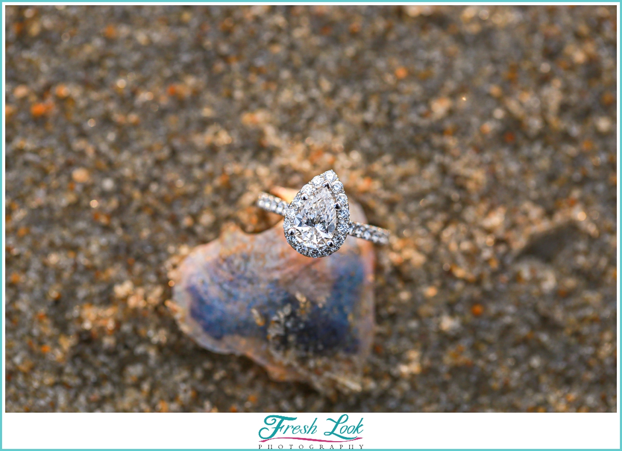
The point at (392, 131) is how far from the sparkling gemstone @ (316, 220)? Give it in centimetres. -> about 2.7 cm
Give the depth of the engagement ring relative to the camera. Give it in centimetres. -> about 8.5 cm
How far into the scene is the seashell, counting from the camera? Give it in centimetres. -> about 9.5 cm
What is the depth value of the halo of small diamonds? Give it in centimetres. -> about 8.5 cm
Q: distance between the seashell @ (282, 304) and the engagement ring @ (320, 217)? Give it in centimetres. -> about 1.7 cm
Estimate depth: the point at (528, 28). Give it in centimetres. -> about 10.7 cm
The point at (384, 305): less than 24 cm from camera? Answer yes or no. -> yes
